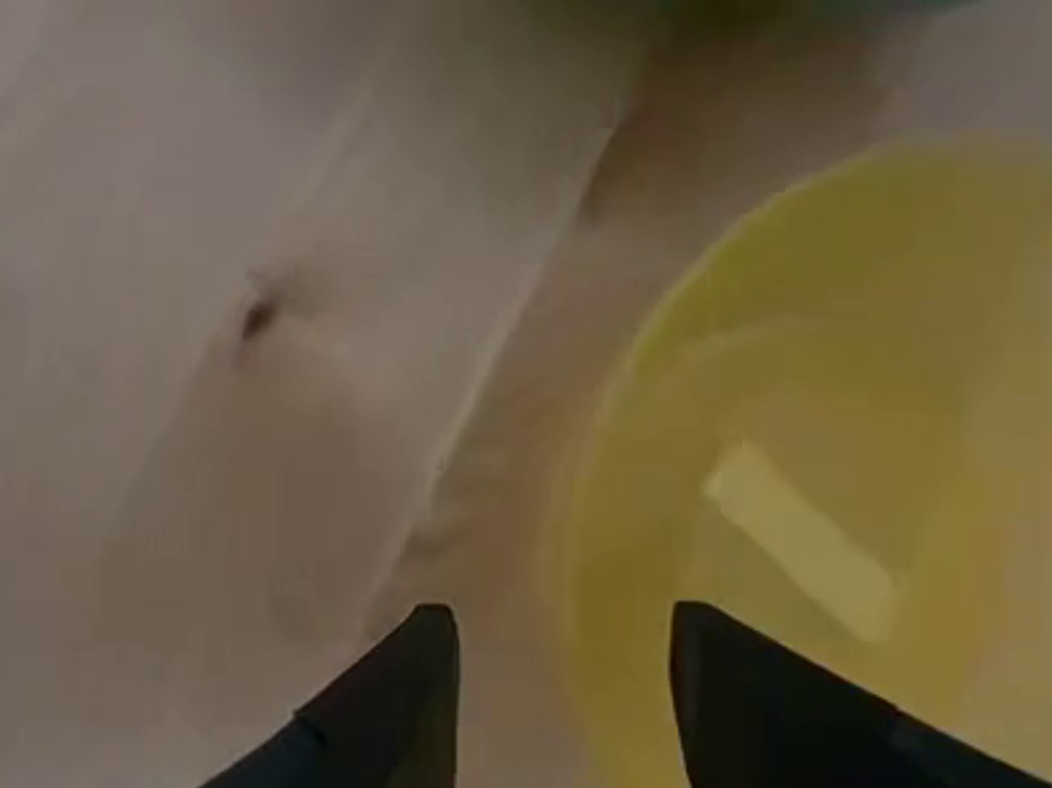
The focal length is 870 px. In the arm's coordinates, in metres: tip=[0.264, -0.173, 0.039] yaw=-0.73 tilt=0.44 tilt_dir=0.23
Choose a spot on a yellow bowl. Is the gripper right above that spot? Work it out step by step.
Yellow bowl: at (941, 444)
Spot straight below the gripper: (483, 599)
Gap right in the picture: about 0.092 m
Gap up in the picture: about 0.028 m
Picture right, in the arm's axes = (cos(yaw), sin(yaw)) = (cos(-0.73), sin(-0.73)) = (0.745, -0.667)
Picture up, in the arm's axes = (-sin(yaw), cos(yaw)) = (0.667, 0.745)
Move = gap right * picture right + gap up * picture up = 0.092 * (0.745, -0.667) + 0.028 * (0.667, 0.745) = (0.087, -0.041) m
Goal = tip + move = (0.264, -0.173) + (0.087, -0.041) = (0.351, -0.214) m
Distance to move = sqrt(0.087^2 + (-0.041)^2) = 0.096 m
Lined up (within 0.02 m)? 0.096 >= 0.02, so no
